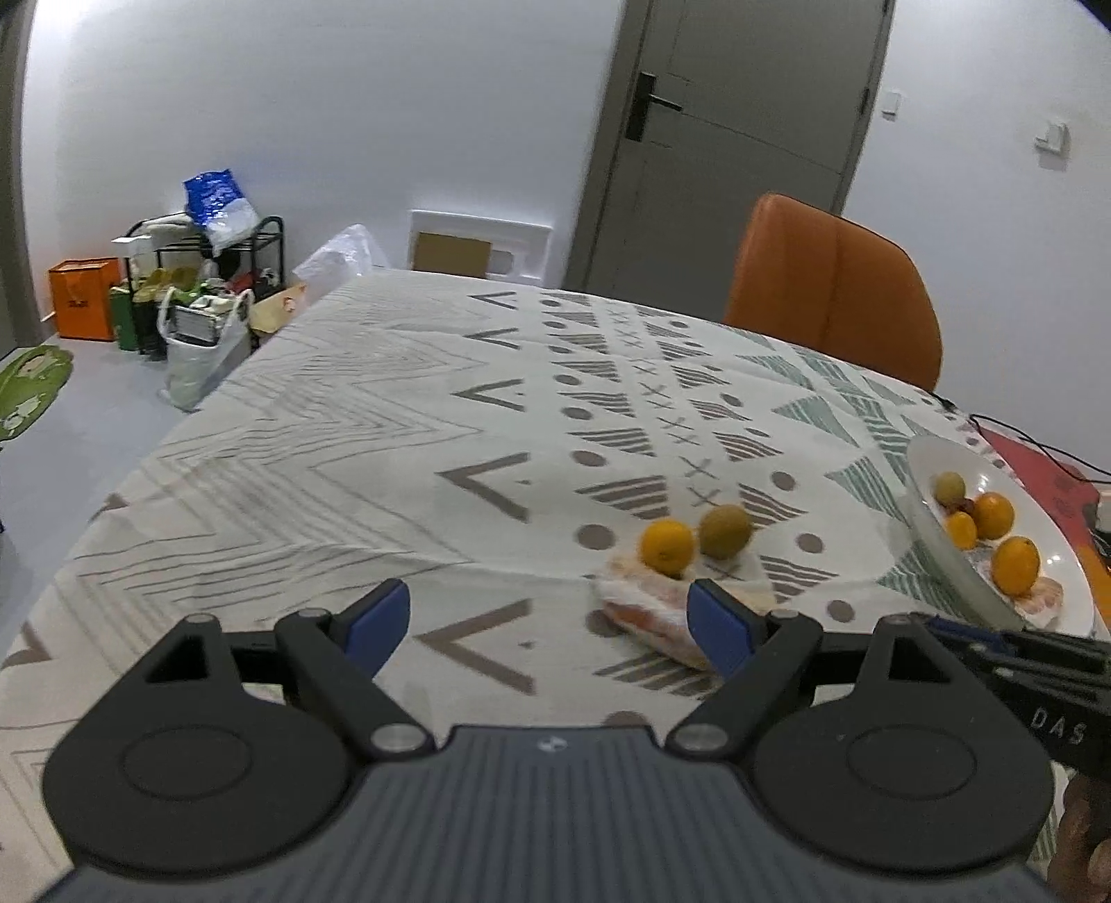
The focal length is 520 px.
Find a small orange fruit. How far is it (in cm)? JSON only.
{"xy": [669, 540], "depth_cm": 21.4}
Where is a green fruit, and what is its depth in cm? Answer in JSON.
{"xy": [727, 528], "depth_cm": 23.0}
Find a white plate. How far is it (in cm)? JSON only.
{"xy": [931, 456], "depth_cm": 31.3}
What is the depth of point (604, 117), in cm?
130.2
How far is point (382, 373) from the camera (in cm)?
30.8
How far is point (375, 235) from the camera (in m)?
1.518
